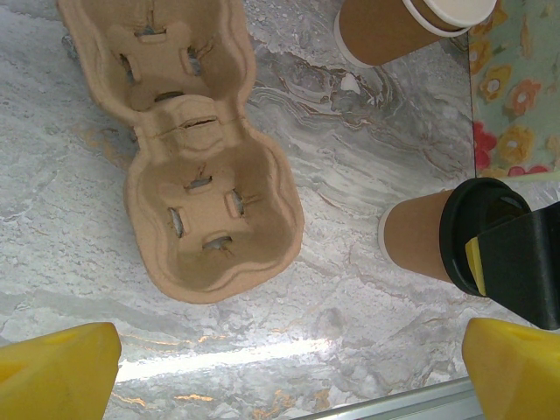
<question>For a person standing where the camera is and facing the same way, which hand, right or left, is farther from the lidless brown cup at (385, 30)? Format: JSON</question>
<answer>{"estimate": "left"}</answer>
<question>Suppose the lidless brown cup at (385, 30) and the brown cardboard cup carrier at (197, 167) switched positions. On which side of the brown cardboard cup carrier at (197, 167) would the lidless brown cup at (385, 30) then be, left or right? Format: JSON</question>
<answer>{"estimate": "left"}</answer>
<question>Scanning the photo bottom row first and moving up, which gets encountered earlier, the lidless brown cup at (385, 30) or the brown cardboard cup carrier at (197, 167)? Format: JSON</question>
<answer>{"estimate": "the brown cardboard cup carrier"}</answer>
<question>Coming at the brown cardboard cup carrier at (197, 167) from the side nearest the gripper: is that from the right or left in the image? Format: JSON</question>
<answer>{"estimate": "right"}</answer>
